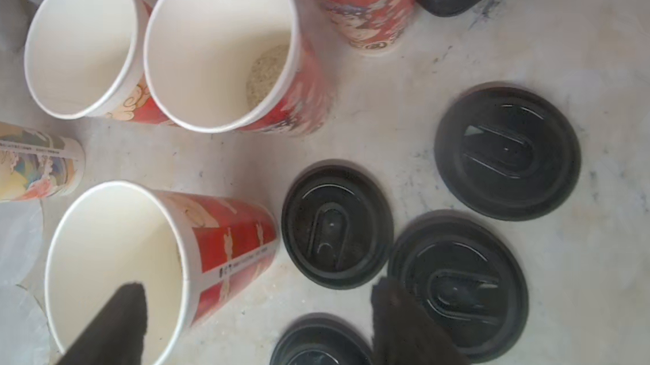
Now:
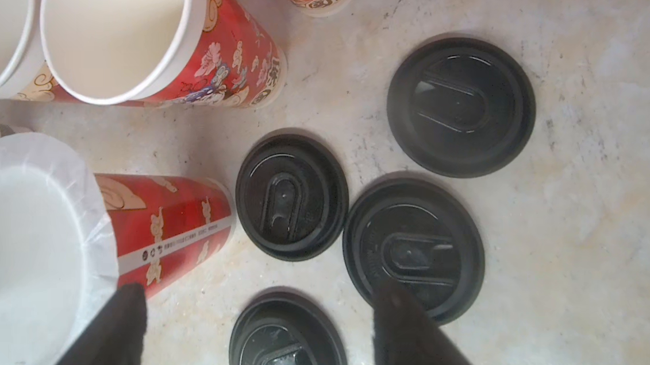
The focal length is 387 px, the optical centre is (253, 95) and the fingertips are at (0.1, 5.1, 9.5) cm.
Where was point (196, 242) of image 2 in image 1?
[253, 263]
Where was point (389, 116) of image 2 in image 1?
[437, 156]
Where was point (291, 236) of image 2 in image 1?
[337, 265]
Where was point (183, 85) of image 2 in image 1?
[270, 119]
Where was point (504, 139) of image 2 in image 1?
[551, 187]
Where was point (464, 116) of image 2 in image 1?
[512, 161]
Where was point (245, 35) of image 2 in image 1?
[318, 74]
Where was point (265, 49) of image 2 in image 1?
[326, 86]
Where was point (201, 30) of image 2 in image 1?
[295, 72]
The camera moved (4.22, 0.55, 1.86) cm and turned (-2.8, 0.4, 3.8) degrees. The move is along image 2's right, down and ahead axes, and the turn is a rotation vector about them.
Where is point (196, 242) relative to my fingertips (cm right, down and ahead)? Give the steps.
In image 1: (253, 263)
Lens distortion: small
Corrected for the turn = (253, 263) rotated by (2.8, -0.4, -3.8) degrees = (261, 241)
Disparity in x = 261 - 196 = 65 px
Pixels from centre = 261 - 253 = 8 px
Depth = (focal length × move right - pixels from centre × move ahead) / disparity = (387 × 4.22 - 8 × 1.86) / 65 = (1633.14 - 14.88) / 65 = 1618.26 / 65 = 24.9 cm
Right of the camera ≈ -3.7 cm
Down from the camera ≈ 8.9 cm
Offset = (right, down, depth) - fingertips = (-3.7, 8.9, 24.9) - (0.1, 5.1, 9.5) = (-3.8, 3.8, 15.4) cm
Would closing now pinch that exact spot? no
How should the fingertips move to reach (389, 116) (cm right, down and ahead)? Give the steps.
In image 1: (437, 156)
Lens distortion: small
Corrected for the turn = (437, 156) rotated by (2.8, -0.4, -3.8) degrees = (436, 125)
Disparity in x = 436 - 389 = 47 px
Pixels from centre = 436 - 253 = 183 px
Depth = (focal length × move right - pixels from centre × move ahead) / disparity = (387 × 4.22 - 183 × 1.86) / 47 = (1633.14 - 340.38) / 47 = 1292.76 / 47 = 27.5 cm
Right of the camera = (x - centre x) × depth / focal length = (389 - 253) × 27.5 / 387 = 9.7 cm
Down from the camera = (y - centre y) × depth / focal length = (116 - 95) × 27.5 / 387 = 1.5 cm
Offset = (right, down, depth) - fingertips = (9.7, 1.5, 27.5) - (0.1, 5.1, 9.5) = (9.6, -3.6, 18.0) cm
Would closing now pinch that exact spot? no
